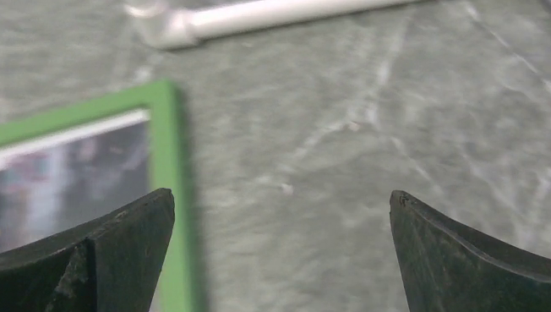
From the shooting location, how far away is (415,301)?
0.375 ft

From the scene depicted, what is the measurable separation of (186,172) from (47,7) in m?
0.294

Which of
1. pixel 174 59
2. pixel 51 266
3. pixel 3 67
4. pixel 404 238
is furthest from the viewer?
pixel 3 67

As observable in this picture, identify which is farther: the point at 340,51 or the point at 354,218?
the point at 340,51

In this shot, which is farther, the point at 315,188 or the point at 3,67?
the point at 3,67

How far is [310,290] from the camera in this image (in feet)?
0.786

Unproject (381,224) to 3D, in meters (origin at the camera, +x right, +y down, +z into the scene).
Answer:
(0.074, 0.047, 0.251)

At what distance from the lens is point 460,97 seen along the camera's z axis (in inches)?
11.18

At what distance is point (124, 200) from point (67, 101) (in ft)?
0.439

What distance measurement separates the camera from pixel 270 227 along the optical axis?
0.866 feet

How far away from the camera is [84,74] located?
0.367 meters

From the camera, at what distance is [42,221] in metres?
0.298

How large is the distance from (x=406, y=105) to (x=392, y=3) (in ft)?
0.352

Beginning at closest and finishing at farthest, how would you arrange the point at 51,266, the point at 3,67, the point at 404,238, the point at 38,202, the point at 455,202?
the point at 51,266, the point at 404,238, the point at 455,202, the point at 38,202, the point at 3,67

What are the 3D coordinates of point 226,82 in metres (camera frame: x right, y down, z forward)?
(-0.043, -0.066, 0.331)

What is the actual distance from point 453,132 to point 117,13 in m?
0.360

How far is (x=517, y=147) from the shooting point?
0.846 ft

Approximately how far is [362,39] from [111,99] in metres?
0.234

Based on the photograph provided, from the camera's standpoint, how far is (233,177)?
0.287m

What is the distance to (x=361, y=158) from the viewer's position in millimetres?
276

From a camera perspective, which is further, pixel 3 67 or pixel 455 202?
pixel 3 67

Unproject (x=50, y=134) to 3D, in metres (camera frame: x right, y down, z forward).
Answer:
(-0.203, -0.020, 0.339)

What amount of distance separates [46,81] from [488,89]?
40.9 centimetres
